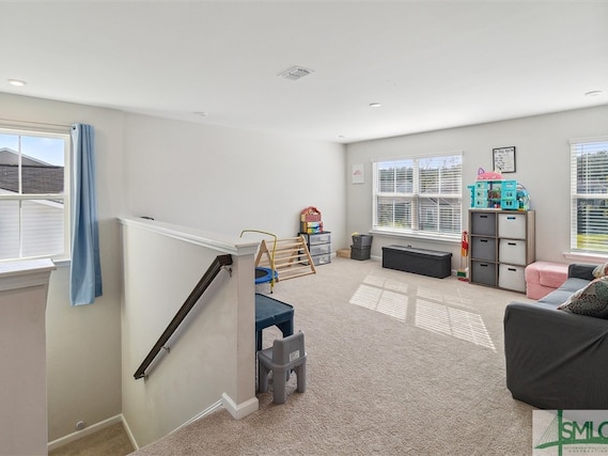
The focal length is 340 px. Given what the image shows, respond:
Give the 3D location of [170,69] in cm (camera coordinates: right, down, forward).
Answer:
(-118, -139, 294)

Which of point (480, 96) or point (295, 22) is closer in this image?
point (295, 22)

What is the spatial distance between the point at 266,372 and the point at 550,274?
3.83 m

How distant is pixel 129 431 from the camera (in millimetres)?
4073

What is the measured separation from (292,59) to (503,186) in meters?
3.66

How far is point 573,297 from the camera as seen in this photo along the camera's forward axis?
6.77ft

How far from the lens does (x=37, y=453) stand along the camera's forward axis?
1.50m

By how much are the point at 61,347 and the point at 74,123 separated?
8.63 feet

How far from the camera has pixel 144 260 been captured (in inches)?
137

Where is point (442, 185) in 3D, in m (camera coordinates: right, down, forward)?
(2.45, -0.76, 5.96)

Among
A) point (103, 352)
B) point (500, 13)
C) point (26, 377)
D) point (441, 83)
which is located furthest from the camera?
point (103, 352)

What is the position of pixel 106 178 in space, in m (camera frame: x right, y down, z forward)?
(-2.48, -0.62, 4.18)

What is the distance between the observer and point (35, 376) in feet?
4.85

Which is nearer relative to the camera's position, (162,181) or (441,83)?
(441,83)

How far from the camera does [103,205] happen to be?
415 centimetres

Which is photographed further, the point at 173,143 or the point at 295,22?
the point at 173,143

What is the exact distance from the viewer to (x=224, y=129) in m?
5.43

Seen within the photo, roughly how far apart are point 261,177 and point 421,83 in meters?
3.28

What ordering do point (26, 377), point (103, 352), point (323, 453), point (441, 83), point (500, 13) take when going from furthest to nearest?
point (103, 352) > point (441, 83) > point (500, 13) > point (323, 453) > point (26, 377)

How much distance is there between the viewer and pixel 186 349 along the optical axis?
2.73 meters

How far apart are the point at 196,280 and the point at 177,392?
3.71 ft

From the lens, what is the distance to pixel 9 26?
2156 mm

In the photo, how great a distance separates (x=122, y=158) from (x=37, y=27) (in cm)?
228
